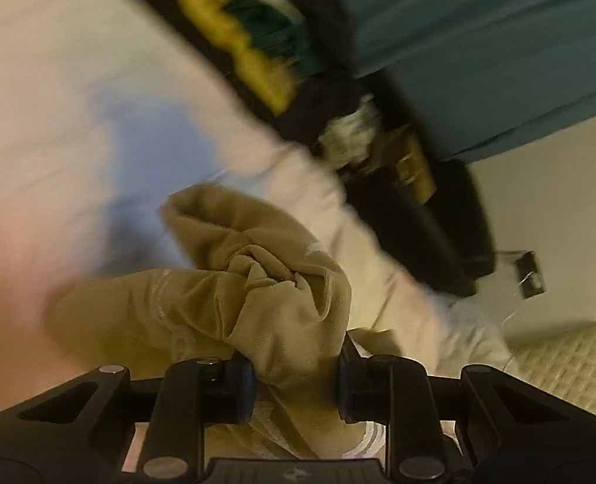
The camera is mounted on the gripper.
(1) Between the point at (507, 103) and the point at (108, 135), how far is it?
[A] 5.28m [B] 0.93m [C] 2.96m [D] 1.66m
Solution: [D]
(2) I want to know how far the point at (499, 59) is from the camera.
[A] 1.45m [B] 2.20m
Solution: [A]
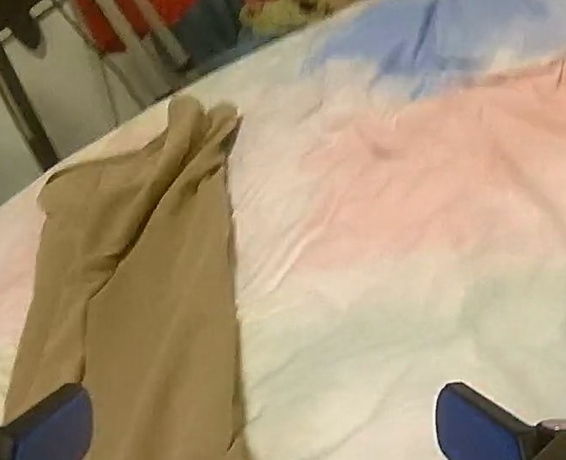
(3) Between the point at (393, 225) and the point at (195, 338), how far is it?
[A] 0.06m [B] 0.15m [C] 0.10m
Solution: [B]
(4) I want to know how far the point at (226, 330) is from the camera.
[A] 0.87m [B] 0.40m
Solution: [B]
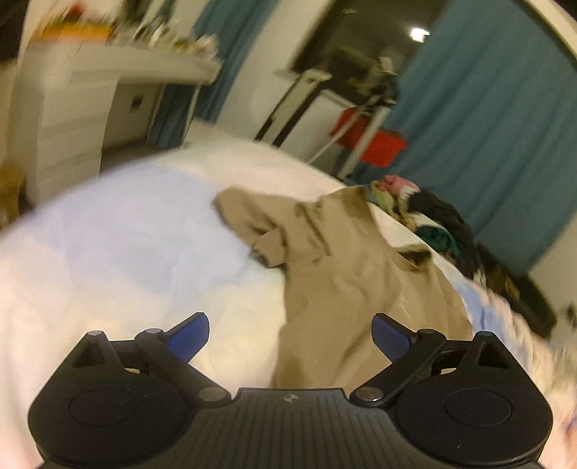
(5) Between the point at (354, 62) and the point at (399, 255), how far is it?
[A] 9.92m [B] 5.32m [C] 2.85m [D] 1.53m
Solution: [D]
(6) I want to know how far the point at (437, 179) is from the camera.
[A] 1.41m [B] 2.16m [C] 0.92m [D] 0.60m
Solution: [A]
